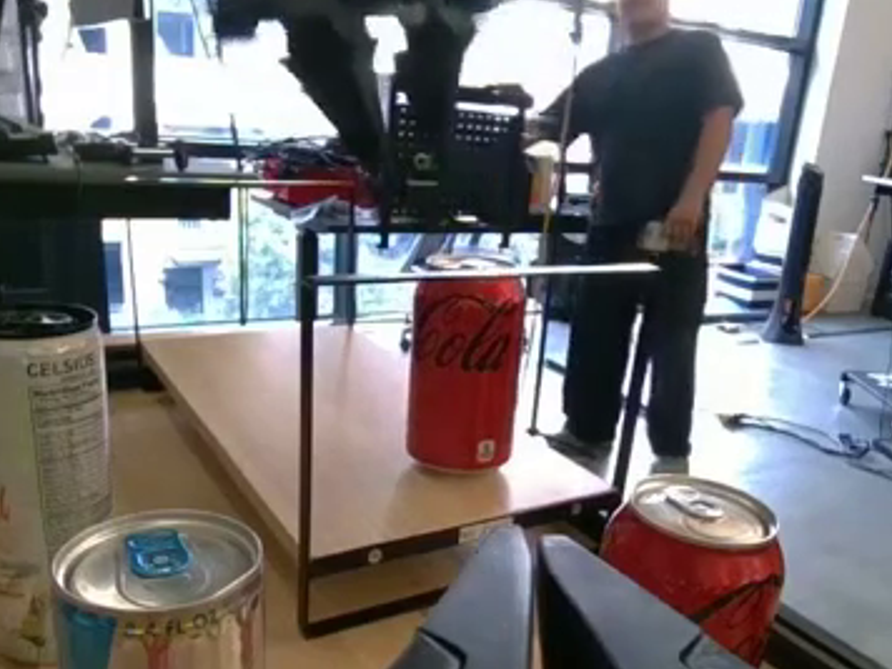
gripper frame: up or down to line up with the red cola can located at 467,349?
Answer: Down
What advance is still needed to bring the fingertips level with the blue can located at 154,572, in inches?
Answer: Approximately 3.3 inches
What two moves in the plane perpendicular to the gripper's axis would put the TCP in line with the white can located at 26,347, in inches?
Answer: Left: 7.2 inches, down: 1.0 inches
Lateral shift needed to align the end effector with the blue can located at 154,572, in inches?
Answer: Left: 3.6 inches
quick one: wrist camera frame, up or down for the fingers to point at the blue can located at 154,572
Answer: Down
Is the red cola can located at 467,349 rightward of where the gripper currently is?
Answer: No
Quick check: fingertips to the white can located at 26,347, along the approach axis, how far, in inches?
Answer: Approximately 8.1 inches
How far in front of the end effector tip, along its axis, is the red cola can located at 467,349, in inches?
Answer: Approximately 13.9 inches
